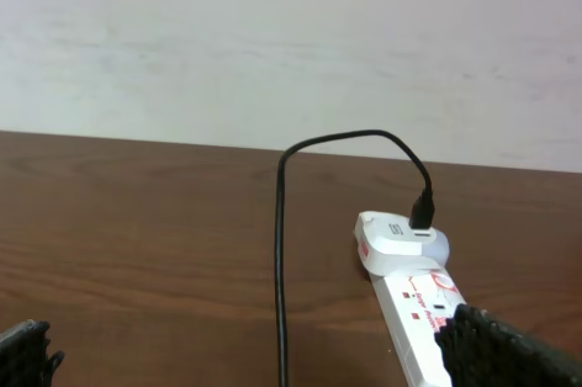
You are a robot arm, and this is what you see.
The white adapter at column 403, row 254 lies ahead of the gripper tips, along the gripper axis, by 208 millimetres.
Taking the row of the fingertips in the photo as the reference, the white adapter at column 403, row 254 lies above it.
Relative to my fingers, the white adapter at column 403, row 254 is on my right.
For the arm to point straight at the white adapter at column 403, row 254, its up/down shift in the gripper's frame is 100 millimetres down.
